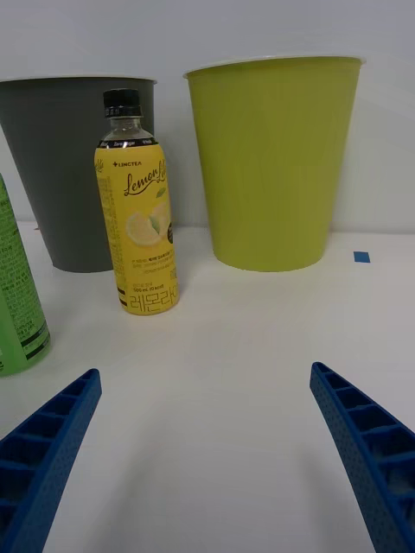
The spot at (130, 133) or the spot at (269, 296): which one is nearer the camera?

the spot at (130, 133)

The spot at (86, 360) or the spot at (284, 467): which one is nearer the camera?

the spot at (284, 467)

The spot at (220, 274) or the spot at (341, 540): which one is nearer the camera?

the spot at (341, 540)

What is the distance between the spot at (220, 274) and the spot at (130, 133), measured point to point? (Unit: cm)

20.3 centimetres

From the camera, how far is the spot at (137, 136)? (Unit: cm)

28.4 centimetres

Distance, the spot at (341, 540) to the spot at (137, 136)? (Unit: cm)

30.0 centimetres

